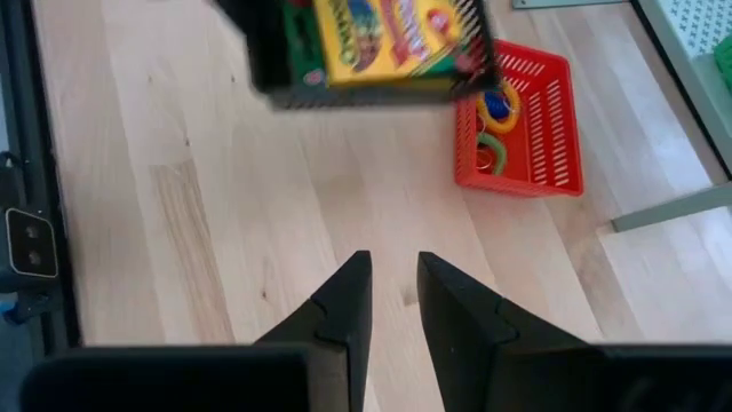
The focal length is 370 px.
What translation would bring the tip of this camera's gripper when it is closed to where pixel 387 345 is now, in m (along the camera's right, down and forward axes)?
(0.008, 0.099, 0.202)

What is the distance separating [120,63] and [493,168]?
35.8 cm

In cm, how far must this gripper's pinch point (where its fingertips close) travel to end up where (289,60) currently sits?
16.4

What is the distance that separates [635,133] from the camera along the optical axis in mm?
457

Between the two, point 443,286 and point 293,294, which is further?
point 293,294

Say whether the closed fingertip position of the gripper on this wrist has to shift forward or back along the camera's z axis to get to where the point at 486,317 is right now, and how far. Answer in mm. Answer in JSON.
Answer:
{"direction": "back", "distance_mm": 41}

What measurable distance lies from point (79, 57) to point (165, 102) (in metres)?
0.080

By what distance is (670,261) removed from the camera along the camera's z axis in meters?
0.412

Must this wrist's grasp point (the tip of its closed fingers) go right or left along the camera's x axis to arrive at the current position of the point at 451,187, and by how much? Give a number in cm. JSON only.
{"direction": "right", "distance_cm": 7.6}

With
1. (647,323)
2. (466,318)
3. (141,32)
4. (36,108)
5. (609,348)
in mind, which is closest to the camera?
(609,348)

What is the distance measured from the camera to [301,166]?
0.338 m

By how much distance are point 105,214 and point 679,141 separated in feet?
2.103

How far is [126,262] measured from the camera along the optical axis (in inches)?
11.09

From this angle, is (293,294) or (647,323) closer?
(293,294)

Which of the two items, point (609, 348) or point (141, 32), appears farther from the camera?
point (141, 32)

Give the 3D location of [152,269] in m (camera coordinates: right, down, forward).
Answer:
(-0.163, 0.050, 0.284)

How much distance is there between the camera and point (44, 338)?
0.253 meters

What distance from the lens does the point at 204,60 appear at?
13.56 inches

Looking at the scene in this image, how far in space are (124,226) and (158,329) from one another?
8.5 centimetres

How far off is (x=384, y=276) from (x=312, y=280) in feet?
0.207

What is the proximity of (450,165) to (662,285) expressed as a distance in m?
0.270

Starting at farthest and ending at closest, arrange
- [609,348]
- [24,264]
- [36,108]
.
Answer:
1. [36,108]
2. [24,264]
3. [609,348]

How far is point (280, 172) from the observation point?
33.1cm

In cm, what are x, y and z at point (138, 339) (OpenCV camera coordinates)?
(-16.5, 9.9, 26.9)

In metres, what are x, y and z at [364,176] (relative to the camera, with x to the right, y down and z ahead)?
(0.000, -0.026, 0.350)

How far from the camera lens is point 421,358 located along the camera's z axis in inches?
12.37

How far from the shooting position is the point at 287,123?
346mm
